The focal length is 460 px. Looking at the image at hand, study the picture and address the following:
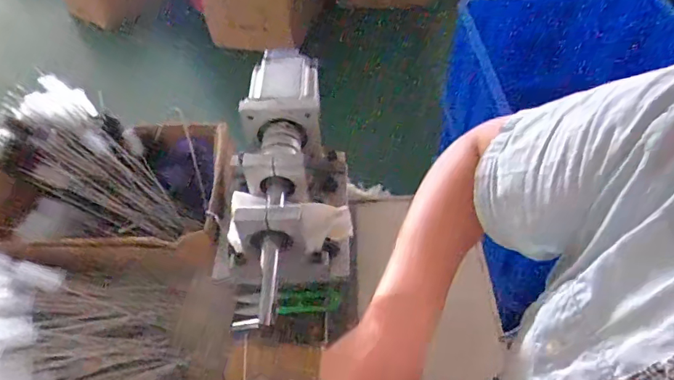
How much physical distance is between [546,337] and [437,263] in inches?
4.25

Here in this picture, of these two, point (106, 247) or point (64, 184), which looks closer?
point (106, 247)

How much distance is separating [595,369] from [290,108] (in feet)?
1.221

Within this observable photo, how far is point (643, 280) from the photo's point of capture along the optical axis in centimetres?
24.6

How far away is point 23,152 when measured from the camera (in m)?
0.557

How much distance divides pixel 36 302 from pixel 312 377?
279mm

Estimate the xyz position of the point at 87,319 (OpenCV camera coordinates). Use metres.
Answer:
(-0.253, 0.131, 0.468)

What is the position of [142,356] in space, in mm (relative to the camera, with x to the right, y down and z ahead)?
(-201, 172, 475)

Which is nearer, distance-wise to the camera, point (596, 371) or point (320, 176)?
point (596, 371)

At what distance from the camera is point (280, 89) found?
1.897 feet

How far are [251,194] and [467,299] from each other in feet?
1.291

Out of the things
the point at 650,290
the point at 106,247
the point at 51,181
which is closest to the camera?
the point at 650,290

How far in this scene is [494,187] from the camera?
351mm

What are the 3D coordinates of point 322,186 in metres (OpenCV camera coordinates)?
(-0.018, -0.004, 0.572)

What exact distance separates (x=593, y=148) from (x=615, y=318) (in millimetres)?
101

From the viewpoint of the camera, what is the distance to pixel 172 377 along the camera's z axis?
1.558ft

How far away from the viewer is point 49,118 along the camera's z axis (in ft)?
1.892

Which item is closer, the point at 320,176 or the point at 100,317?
the point at 100,317

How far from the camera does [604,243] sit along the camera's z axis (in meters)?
0.282

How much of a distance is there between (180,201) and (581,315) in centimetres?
48.2

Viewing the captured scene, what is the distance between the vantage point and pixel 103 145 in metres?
0.592

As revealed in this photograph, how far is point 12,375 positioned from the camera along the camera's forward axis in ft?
1.292

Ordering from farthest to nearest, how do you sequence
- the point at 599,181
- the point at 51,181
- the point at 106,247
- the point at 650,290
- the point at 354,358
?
the point at 51,181, the point at 106,247, the point at 354,358, the point at 599,181, the point at 650,290
